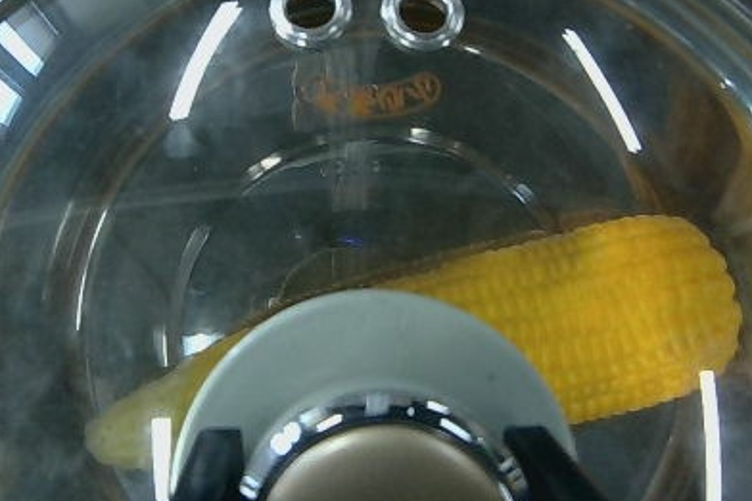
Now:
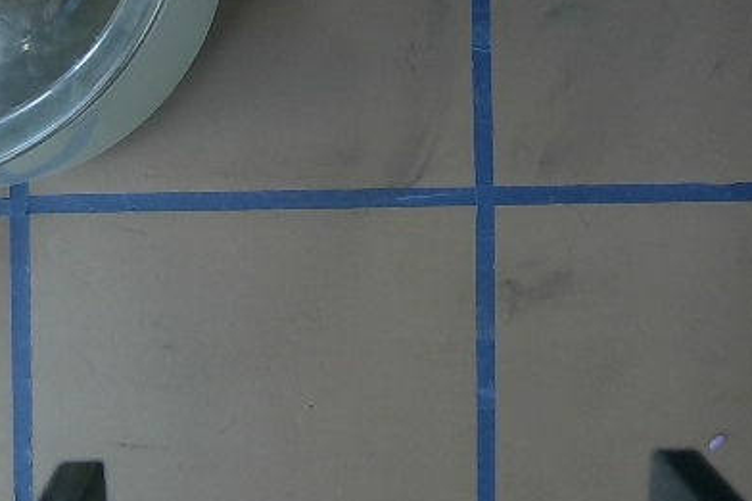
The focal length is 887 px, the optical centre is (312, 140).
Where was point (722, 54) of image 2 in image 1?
out of view
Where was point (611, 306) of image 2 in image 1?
out of view
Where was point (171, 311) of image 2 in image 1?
out of view
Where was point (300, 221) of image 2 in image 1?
out of view
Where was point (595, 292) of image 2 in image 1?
out of view
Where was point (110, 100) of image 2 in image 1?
out of view
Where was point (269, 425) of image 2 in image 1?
out of view
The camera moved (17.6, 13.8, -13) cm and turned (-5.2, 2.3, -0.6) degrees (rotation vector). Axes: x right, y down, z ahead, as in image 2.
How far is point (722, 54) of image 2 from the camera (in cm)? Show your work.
Same point in image 1: out of view, so can't triangulate
Depth by eye ≈ 46.4 cm
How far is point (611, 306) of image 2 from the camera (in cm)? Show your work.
Same point in image 1: out of view, so can't triangulate
Depth by eye ≈ 46.6 cm
